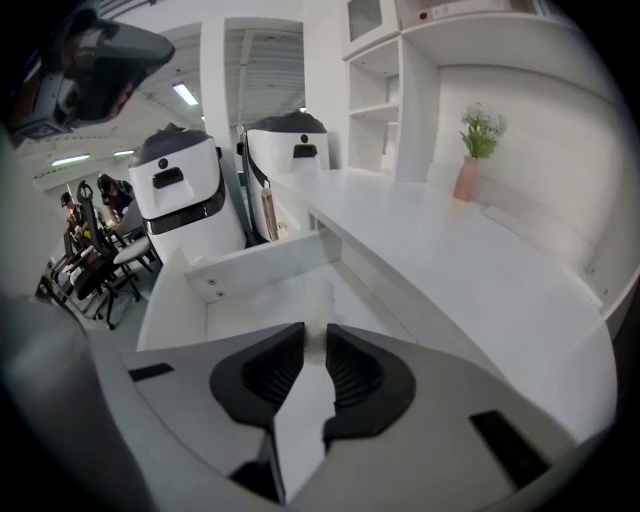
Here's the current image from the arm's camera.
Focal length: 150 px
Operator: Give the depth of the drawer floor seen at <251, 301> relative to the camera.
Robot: Approximately 24.6cm
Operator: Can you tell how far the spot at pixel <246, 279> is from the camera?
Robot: Approximately 24.4cm
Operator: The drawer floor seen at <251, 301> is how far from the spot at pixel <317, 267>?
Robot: Approximately 14.1cm
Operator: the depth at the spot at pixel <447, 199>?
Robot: Approximately 33.2cm
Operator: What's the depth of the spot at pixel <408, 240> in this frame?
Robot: Approximately 15.2cm
